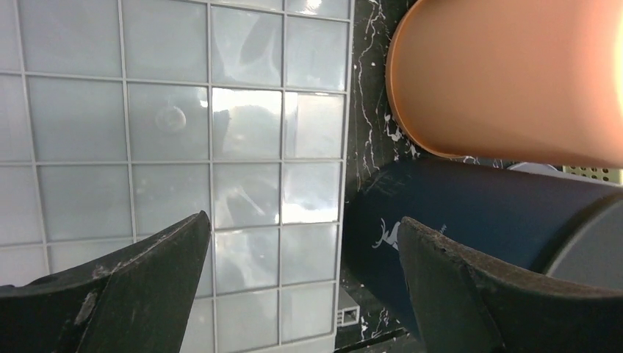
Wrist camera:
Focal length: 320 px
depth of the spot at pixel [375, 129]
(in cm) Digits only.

43.2

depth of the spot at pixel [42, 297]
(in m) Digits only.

0.056

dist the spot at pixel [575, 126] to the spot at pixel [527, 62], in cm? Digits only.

6.3

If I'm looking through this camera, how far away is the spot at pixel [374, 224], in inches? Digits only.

15.1

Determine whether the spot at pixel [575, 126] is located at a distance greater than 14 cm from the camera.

Yep.

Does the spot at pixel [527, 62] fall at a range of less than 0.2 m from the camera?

Nope.

